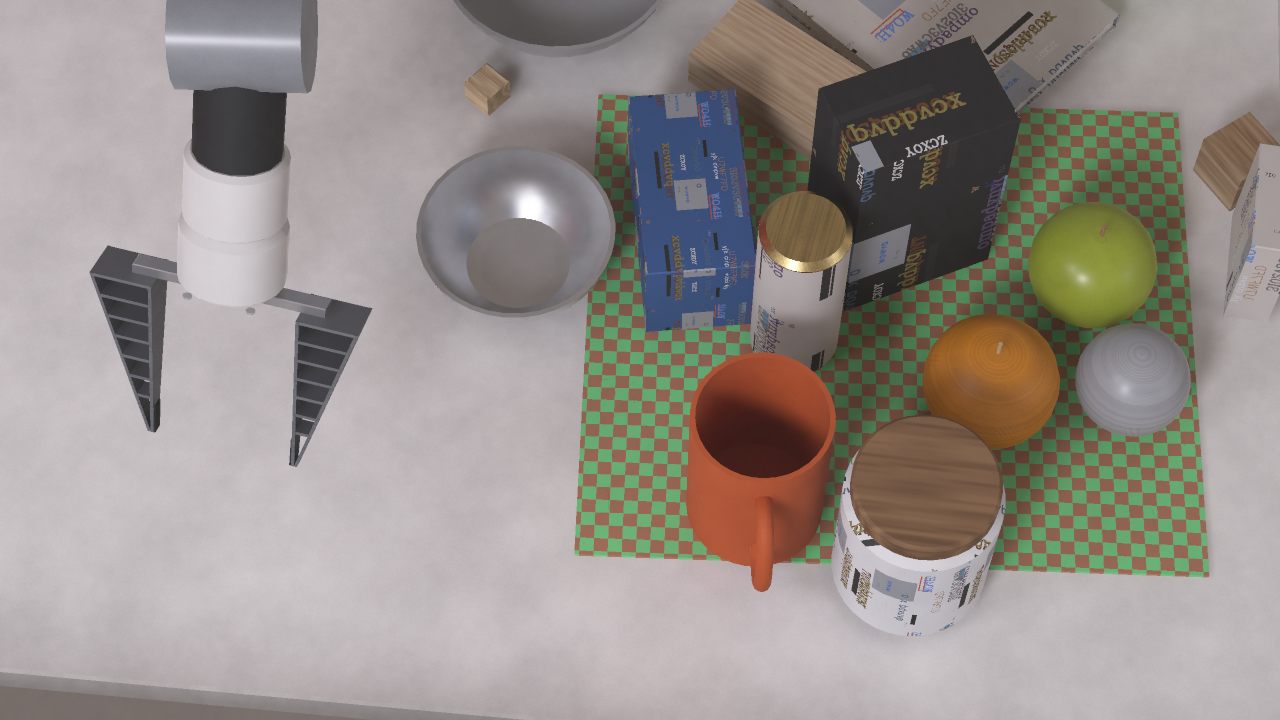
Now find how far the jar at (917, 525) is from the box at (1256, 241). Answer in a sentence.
Measured in 3D, the distance from the box at (1256, 241) to the jar at (917, 525) is 0.29 m.
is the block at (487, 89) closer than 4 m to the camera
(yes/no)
Yes.
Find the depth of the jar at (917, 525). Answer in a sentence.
Relative to the camera, the jar at (917, 525) sits at a depth of 1.42 m.
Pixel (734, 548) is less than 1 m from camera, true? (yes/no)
No.
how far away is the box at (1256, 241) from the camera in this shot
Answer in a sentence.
Judging by eye, the box at (1256, 241) is 1.55 m from the camera.
